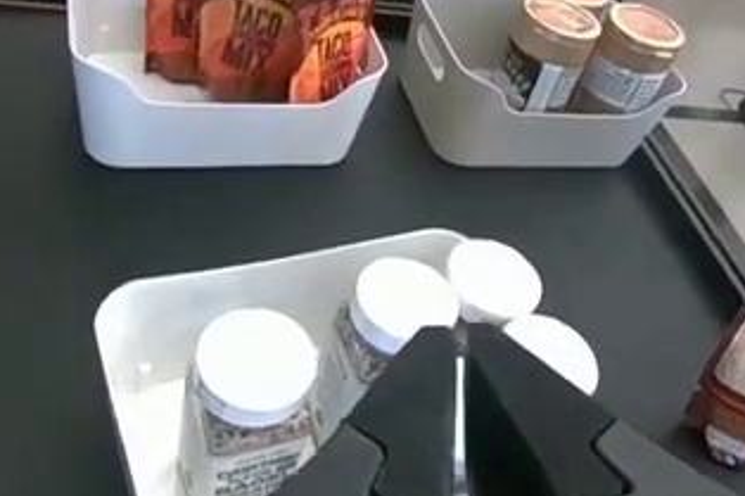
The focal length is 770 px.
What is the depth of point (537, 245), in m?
0.537
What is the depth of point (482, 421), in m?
0.086
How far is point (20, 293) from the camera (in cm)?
40.6
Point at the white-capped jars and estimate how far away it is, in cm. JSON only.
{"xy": [257, 399], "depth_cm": 26.8}
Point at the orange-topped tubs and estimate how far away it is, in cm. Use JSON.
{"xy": [575, 36], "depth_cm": 52.4}
